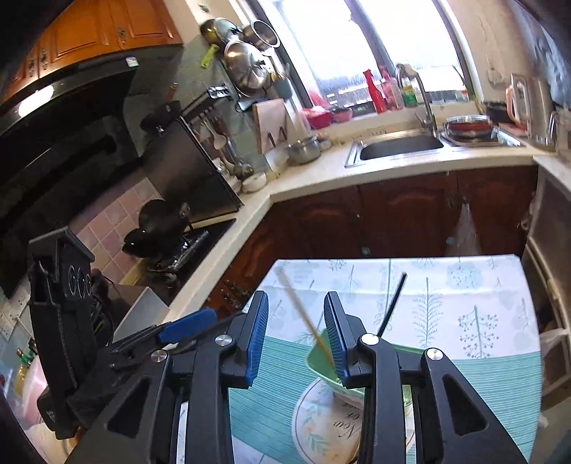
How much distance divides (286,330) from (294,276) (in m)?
0.162

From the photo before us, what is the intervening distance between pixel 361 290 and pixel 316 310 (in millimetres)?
107

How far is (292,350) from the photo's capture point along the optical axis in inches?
15.99

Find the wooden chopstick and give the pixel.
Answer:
(303, 314)

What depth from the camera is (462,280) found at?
35.1 cm

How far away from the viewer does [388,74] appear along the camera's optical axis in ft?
2.847

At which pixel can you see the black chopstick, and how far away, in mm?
[393,303], 395 mm

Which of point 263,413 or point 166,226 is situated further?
point 166,226

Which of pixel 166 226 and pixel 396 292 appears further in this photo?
pixel 166 226

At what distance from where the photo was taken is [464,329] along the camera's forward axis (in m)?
0.278

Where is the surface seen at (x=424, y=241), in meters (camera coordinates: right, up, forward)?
(0.507, 0.009, 0.736)

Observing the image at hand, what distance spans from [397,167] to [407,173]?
39mm

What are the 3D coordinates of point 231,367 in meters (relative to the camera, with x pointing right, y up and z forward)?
(-0.022, -0.044, 0.067)

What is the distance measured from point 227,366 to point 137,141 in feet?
5.571

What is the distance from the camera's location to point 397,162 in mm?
627

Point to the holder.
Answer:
(317, 353)

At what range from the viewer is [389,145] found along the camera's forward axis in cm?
78.3

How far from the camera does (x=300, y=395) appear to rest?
322 mm

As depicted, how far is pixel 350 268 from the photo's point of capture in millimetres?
517
